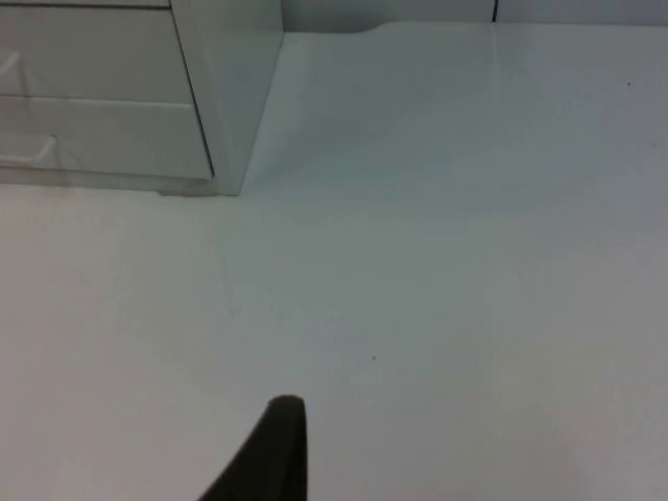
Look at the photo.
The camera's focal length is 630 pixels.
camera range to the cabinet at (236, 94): 0.529 m
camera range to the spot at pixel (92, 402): 0.436 m
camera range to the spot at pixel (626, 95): 0.622 m
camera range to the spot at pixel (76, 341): 0.468 m
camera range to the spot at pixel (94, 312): 0.485 m
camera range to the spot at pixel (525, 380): 0.433 m
